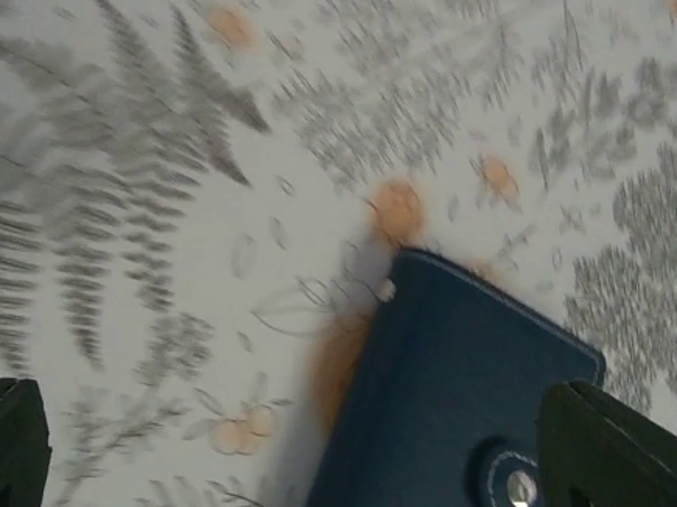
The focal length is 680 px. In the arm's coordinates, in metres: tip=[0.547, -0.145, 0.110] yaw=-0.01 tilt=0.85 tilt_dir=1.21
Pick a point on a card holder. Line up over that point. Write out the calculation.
Card holder: at (428, 481)
Spot straight below the gripper: (169, 416)
Offset right in the picture ≈ 0.067 m
Offset up in the picture ≈ -0.017 m
Picture right, in the arm's axes = (cos(yaw), sin(yaw)) = (cos(-0.01), sin(-0.01)) = (1.000, -0.010)
Picture up, in the arm's axes = (-sin(yaw), cos(yaw)) = (0.010, 1.000)
Move = offset right × picture right + offset up × picture up = 0.067 × (1.000, -0.010) + (-0.017) × (0.010, 1.000) = (0.067, -0.018) m
Target = tip + move = (0.547, -0.145) + (0.067, -0.018) = (0.614, -0.163) m
Distance to move = √(0.067² + (-0.018)²) = 0.069 m
Lined up already (within 0.02 m)? 0.069 ≥ 0.02, so no
